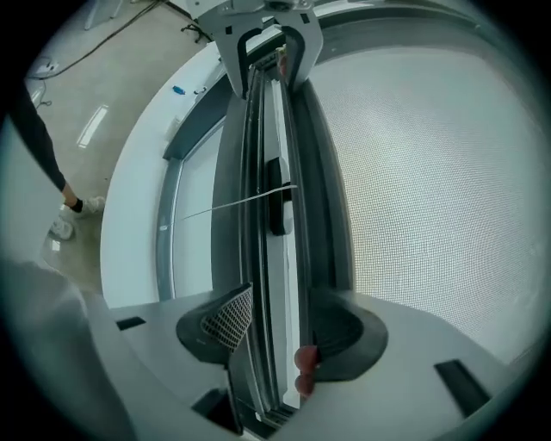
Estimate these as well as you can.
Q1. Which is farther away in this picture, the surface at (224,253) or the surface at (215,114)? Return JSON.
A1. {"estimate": "surface at (215,114)"}

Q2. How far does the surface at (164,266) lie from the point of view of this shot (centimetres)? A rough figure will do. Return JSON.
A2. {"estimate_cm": 53}

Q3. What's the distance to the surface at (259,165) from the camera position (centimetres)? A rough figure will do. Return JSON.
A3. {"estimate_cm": 18}

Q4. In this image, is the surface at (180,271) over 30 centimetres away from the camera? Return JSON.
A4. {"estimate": true}

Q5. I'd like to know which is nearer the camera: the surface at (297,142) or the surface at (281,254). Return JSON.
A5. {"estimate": "surface at (297,142)"}

